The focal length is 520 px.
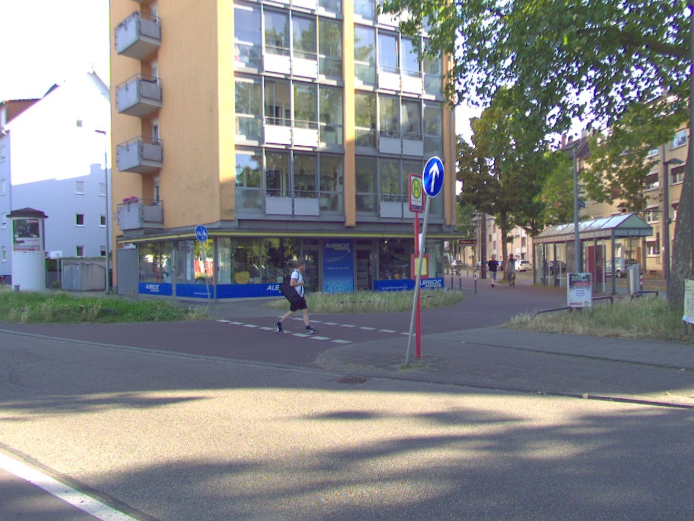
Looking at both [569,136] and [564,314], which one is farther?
[569,136]

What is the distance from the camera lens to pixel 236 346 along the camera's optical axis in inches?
433

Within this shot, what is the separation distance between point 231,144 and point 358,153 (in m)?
5.37

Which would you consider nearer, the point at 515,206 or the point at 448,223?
the point at 448,223

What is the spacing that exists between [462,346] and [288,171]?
1293 centimetres

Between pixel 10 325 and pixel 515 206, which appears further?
pixel 515 206

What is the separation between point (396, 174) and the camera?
2464 cm

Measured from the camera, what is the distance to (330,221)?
2166cm

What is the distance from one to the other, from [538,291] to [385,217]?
839 centimetres

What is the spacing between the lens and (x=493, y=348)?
10.0 metres

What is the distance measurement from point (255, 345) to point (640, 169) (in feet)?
123

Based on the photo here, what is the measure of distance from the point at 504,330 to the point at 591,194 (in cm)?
4315

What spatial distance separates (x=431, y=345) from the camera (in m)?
10.5

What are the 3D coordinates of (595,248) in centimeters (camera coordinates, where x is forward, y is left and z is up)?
(2146, -1032, 48)

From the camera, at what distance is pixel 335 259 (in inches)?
915

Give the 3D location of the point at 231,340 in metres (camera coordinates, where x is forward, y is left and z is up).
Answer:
(11.52, 2.51, -1.70)

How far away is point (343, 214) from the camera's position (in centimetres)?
2198

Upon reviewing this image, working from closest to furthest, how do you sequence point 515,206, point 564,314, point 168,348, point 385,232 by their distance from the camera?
point 168,348 < point 564,314 < point 385,232 < point 515,206

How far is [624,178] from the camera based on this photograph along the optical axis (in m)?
41.4

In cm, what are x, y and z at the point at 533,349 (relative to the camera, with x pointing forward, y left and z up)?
(952, -342, -159)

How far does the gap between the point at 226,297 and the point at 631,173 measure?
107 feet

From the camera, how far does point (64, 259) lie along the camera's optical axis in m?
40.2

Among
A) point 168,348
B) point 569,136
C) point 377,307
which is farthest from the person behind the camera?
point 377,307
